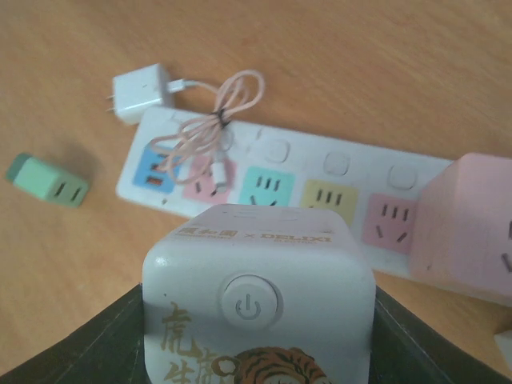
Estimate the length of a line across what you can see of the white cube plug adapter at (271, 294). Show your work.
True size ≈ 5.3 cm
Edges: (143, 294), (374, 294)
Apparent size = 374 − 143 = 231 px
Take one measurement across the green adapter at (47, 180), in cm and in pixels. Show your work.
True size ≈ 2.7 cm
Edges: (40, 198), (53, 166)
Apparent size = √((53 − 40)² + (198 − 166)²) = 35 px
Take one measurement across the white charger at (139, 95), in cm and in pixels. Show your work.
True size ≈ 4.7 cm
Edges: (113, 104), (167, 86)
Apparent size = √((167 − 113)² + (104 − 86)²) = 57 px
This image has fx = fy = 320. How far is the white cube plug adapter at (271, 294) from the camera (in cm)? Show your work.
Depth = focal length × true size ÷ apparent size = 320 × 5.3 ÷ 231 = 7.3 cm
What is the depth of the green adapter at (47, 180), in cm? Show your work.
Depth = focal length × true size ÷ apparent size = 320 × 2.7 ÷ 35 = 24.7 cm
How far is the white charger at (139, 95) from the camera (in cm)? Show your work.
Depth = focal length × true size ÷ apparent size = 320 × 4.7 ÷ 57 = 26.4 cm
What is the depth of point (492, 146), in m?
0.22
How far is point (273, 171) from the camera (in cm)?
21.7
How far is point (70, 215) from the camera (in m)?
0.27
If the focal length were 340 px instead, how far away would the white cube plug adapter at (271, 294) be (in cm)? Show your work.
Depth = focal length × true size ÷ apparent size = 340 × 5.3 ÷ 231 = 7.8 cm
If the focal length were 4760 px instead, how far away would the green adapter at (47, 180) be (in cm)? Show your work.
Depth = focal length × true size ÷ apparent size = 4760 × 2.7 ÷ 35 = 367.2 cm
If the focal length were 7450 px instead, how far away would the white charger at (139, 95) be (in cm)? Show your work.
Depth = focal length × true size ÷ apparent size = 7450 × 4.7 ÷ 57 = 614.3 cm
